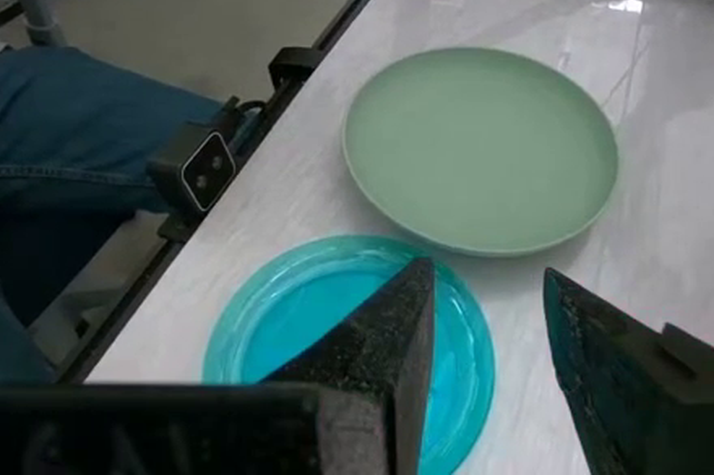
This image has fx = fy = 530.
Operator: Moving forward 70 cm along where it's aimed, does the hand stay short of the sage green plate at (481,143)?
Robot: No.
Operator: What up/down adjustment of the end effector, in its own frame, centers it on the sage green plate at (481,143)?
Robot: 5.5 cm down.
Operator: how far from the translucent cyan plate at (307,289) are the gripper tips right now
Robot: 22.9 cm.
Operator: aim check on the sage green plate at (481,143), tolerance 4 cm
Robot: No.
